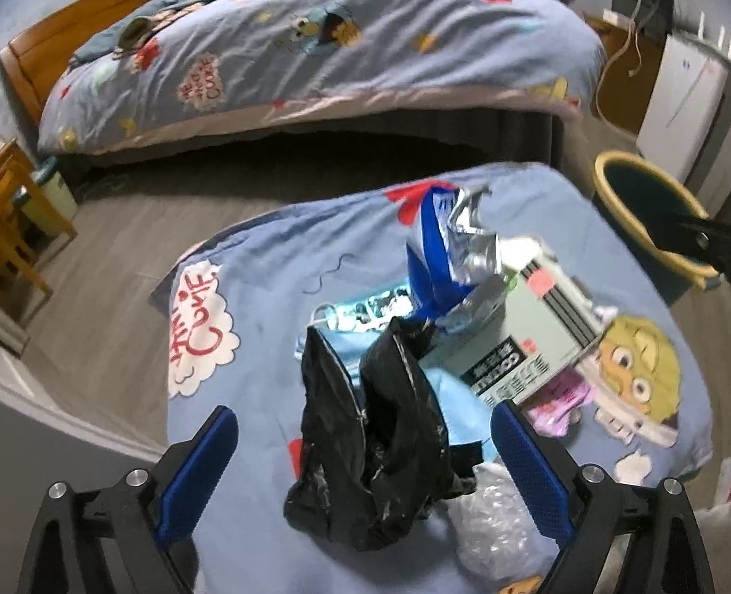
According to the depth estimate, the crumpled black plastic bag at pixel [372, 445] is 13.3 cm from the camera.
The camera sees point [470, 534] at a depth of 14.4 cm.
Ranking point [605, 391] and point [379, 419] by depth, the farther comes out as point [605, 391].
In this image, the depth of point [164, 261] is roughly 69.2 cm.
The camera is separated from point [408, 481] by 10.9 cm.
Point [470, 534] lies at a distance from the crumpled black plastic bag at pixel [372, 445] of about 9.1 cm.
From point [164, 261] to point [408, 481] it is 79.0 cm.
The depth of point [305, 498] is 17.6 cm.
